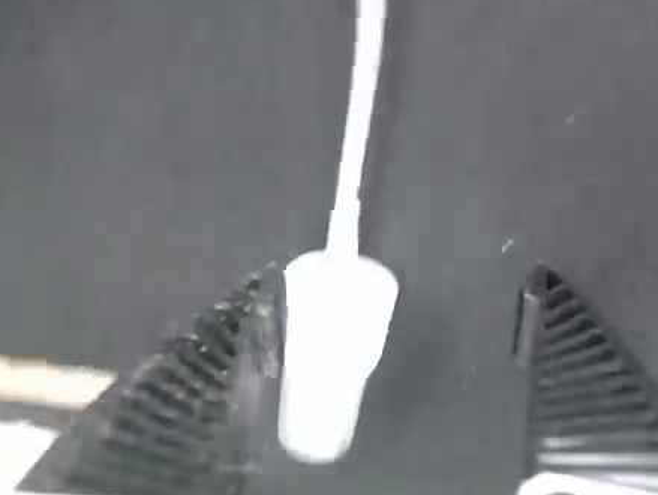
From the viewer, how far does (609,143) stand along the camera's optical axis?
15.3 centimetres

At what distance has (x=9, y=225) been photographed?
16.4 cm

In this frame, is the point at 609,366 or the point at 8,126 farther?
the point at 8,126

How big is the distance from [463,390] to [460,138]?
0.230 ft

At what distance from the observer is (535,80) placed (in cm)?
14.8

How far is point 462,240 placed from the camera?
0.163 metres

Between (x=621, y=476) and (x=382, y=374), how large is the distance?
0.100 metres

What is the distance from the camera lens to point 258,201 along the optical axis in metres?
0.160

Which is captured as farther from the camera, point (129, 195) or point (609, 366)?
point (129, 195)

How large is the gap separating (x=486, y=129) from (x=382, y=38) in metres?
0.032

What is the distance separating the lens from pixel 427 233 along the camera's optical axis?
0.534 ft

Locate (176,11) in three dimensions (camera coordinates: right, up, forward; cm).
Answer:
(-3.3, 5.0, 14.4)

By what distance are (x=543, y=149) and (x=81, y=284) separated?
115 mm

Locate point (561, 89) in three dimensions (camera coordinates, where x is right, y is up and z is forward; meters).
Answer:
(0.053, 0.036, 0.149)

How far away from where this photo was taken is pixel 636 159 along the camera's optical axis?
15.5 centimetres

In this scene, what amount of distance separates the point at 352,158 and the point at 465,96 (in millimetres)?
29

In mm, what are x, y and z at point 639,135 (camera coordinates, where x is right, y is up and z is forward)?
(72, 26, 152)

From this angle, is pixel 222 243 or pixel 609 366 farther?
pixel 222 243

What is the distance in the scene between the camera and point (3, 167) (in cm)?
15.9

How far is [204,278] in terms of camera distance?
16.9 centimetres
